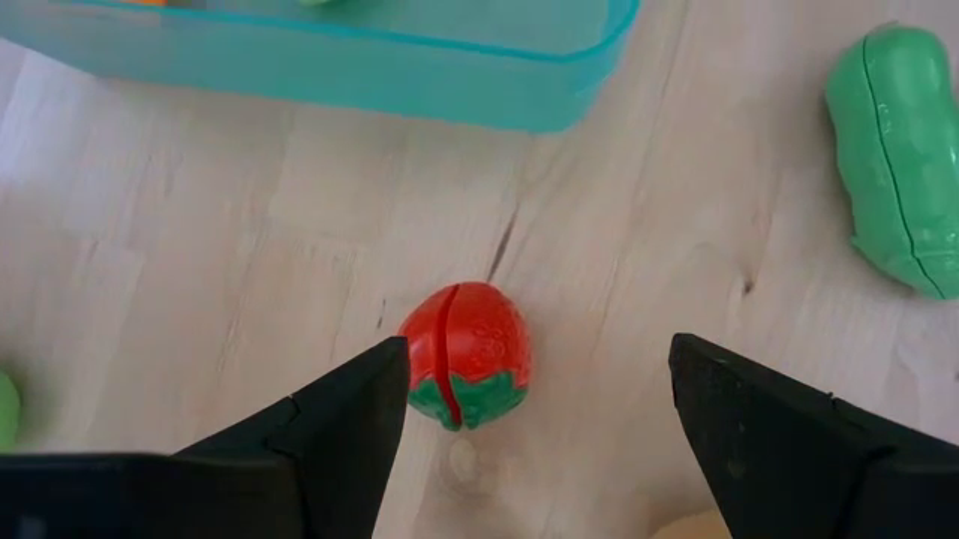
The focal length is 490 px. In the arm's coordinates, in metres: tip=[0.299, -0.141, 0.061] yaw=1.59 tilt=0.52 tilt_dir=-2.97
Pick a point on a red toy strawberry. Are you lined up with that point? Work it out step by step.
Red toy strawberry: at (465, 330)
Going straight down, the gripper lands at: (528, 358)
Gap right in the image ≈ -0.017 m
Gap up in the image ≈ 0.007 m
Image right, in the arm's axes = (cos(yaw), sin(yaw)) = (cos(1.59), sin(1.59)) = (-0.019, 1.000)
Image up, in the arm's axes = (-sin(yaw), cos(yaw)) = (-1.000, -0.019)
Move = gap right × image right + gap up × image up = -0.017 × (-0.019, 1.000) + 0.007 × (-1.000, -0.019) = (-0.007, -0.017) m
Goal = tip + move = (0.299, -0.141) + (-0.007, -0.017) = (0.292, -0.158) m
Length of the move = √((-0.007)² + (-0.017)²) = 0.018 m
Lined up (within 0.02 m)? 0.018 < 0.02, so yes
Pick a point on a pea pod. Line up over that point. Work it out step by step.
Pea pod: at (893, 113)
Going straight down, the gripper lands at: (528, 358)
Gap right in the image ≈ 0.111 m
Gap up in the image ≈ 0.072 m
Image right, in the arm's axes = (cos(yaw), sin(yaw)) = (cos(1.59), sin(1.59)) = (-0.019, 1.000)
Image up, in the arm's axes = (-sin(yaw), cos(yaw)) = (-1.000, -0.019)
Move = gap right × image right + gap up × image up = 0.111 × (-0.019, 1.000) + 0.072 × (-1.000, -0.019) = (-0.074, 0.110) m
Goal = tip + move = (0.299, -0.141) + (-0.074, 0.110) = (0.225, -0.031) m
Length of the move = √((-0.074)² + 0.110²) = 0.133 m
Already lined up (within 0.02 m)? 0.133 ≥ 0.02, so no
